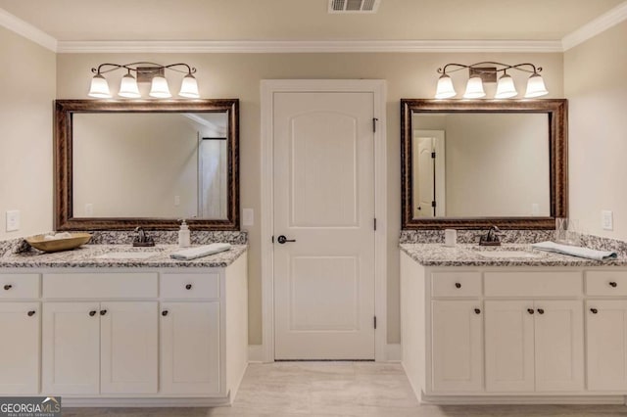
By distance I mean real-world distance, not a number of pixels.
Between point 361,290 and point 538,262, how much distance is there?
1.19m

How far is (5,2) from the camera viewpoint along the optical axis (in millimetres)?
2395

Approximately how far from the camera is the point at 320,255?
9.97 ft

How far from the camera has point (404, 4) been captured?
243 centimetres

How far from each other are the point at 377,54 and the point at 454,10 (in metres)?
0.65

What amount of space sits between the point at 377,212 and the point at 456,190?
23.1 inches

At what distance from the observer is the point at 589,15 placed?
2.59 metres

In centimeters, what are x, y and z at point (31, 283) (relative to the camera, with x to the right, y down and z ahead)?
(-159, 42, 235)

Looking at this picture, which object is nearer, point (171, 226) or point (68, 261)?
point (68, 261)

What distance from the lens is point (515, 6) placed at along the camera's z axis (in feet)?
8.07

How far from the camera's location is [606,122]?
8.66 feet

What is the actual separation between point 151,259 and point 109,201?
0.94 meters

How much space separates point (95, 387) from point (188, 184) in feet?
4.57

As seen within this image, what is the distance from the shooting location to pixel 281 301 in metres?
3.04

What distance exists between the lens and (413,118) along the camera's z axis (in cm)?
302

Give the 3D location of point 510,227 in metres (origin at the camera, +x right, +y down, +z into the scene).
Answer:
(1.44, 0.14, 3.04)

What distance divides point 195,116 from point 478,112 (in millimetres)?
2057

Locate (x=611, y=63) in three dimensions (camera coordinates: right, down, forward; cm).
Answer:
(185, -90, 258)

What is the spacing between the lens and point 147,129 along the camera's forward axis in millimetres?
3023

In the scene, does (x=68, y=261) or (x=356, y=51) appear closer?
(x=68, y=261)
